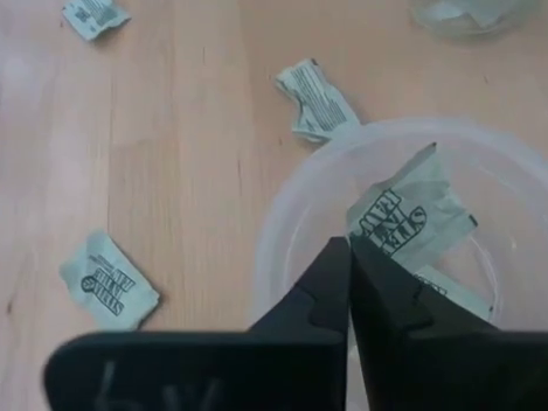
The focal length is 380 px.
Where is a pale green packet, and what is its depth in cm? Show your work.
Pixel: (109, 287)
Edges: (85, 308), (131, 264)
Apparent size = √((131 − 85)² + (308 − 264)²) = 64 px
Physical size ≈ 3.3 cm
Depth = focal length × physical size ÷ apparent size = 380 × 3.3 ÷ 64 = 19.6 cm
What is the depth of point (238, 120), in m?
0.213
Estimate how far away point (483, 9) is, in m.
0.182
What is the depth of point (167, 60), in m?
0.240
